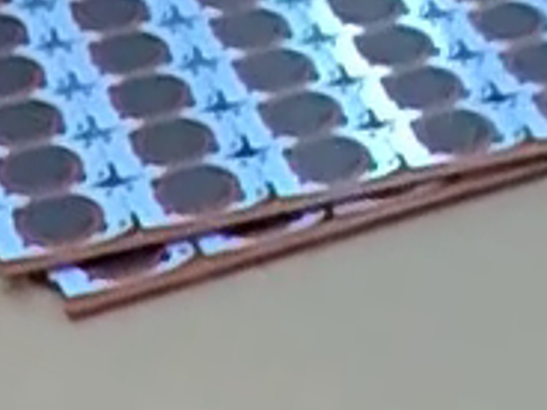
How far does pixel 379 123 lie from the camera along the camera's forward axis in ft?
1.256

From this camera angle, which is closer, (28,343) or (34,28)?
(28,343)

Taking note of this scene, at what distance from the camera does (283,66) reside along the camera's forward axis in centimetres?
40.1

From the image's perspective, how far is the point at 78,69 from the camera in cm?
39.2

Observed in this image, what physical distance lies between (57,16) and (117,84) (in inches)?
1.07

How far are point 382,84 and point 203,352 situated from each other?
0.089 metres

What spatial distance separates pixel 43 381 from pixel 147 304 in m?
0.031

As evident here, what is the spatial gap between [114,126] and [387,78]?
0.217 ft

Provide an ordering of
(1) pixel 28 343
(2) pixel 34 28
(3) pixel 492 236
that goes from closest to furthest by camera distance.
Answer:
(1) pixel 28 343 → (3) pixel 492 236 → (2) pixel 34 28

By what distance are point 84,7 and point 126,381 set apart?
0.121 m

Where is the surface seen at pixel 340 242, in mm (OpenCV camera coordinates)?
(14, 8, 359)

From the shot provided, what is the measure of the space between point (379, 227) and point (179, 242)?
0.043 metres

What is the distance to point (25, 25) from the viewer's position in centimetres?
40.5

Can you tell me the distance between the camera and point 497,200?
37.2cm

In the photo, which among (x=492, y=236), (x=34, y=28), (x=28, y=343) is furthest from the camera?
(x=34, y=28)

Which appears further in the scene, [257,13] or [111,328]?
[257,13]

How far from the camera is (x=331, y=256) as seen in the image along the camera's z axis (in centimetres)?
35.7

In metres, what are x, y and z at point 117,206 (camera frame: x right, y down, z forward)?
(-0.033, 0.000, 0.358)

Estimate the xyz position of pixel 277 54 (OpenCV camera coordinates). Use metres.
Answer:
(0.001, -0.036, 0.406)

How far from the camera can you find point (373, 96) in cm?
39.1

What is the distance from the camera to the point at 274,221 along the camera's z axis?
0.358 meters

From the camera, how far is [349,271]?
1.163 feet
